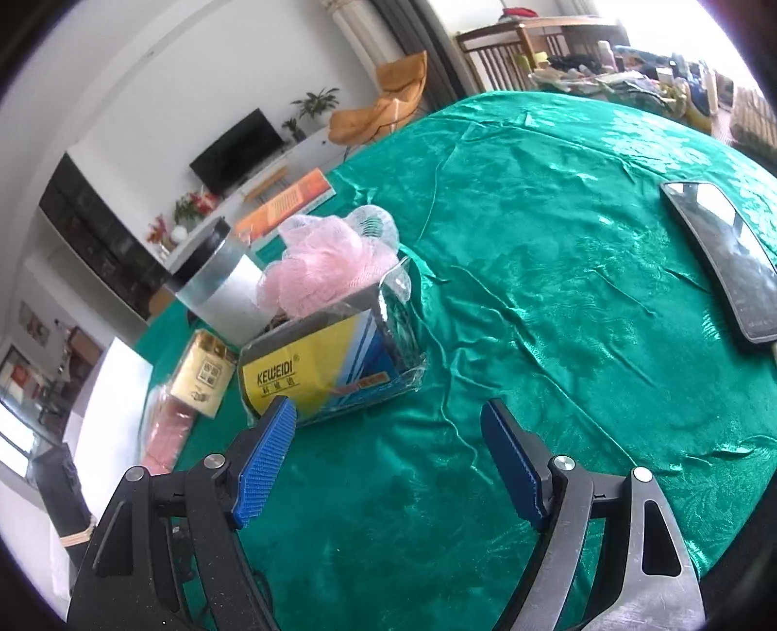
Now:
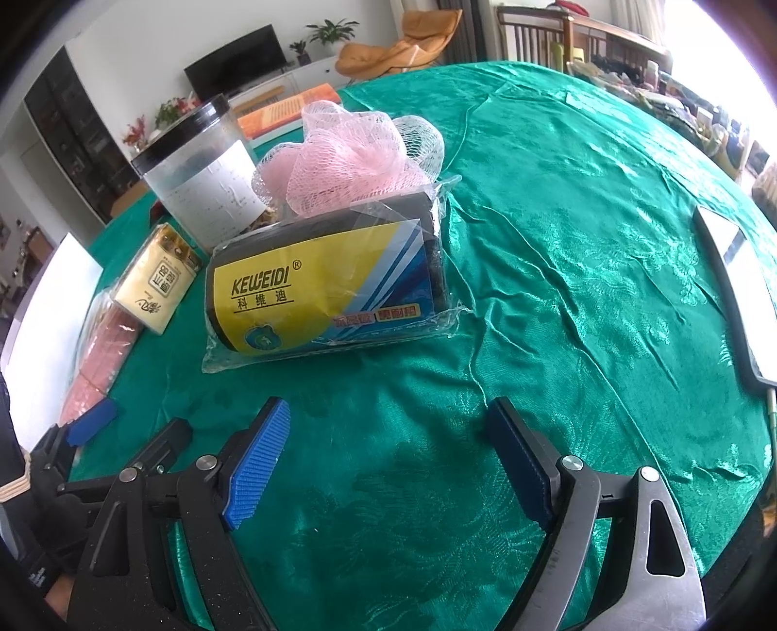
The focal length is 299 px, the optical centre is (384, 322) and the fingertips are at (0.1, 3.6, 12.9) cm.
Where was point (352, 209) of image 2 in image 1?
[324, 311]
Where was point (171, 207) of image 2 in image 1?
[203, 317]
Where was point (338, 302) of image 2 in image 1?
[329, 380]
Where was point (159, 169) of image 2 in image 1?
[186, 289]
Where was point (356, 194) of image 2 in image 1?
[333, 290]
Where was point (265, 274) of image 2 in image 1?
[277, 367]
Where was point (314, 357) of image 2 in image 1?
[331, 421]
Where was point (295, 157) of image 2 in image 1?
[279, 276]
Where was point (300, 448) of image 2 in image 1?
[325, 489]
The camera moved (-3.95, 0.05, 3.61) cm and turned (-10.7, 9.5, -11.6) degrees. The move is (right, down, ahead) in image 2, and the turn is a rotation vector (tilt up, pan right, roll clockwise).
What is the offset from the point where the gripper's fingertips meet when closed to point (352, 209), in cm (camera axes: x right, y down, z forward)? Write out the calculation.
In image 1: (324, 311)
Lens distortion: small
Corrected for the turn = (324, 311) rotated by (10.7, -9.5, 11.6) degrees = (277, 234)
Disparity in x = 277 - 352 = -75 px
Pixels from centre = 277 - 384 = -107 px
Depth = (focal length × move right - pixels from centre × move ahead) / disparity = (299 × (-3.95) - (-107) × 3.61) / (-75) = (-1181.05 - (-386.27)) / (-75) = -794.78 / (-75) = 10.6 cm
Right of the camera ≈ -1.2 cm
Down from the camera ≈ -4.2 cm
Offset = (right, down, depth) - fingertips = (-1.2, -4.2, 10.6) - (0.1, 3.6, 12.9) = (-1.3, -7.8, -2.3) cm
Would closing now pinch that exact spot? no
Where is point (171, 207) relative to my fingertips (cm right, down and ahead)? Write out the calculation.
In image 1: (203, 317)
Lens distortion: too large to triangulate
Depth ≈ 16.2 cm
Right of the camera ≈ -15.2 cm
Down from the camera ≈ -8.2 cm
Offset = (right, down, depth) - fingertips = (-15.2, -8.2, 16.2) - (0.1, 3.6, 12.9) = (-15.3, -11.8, 3.3) cm
Would closing now pinch that exact spot? no
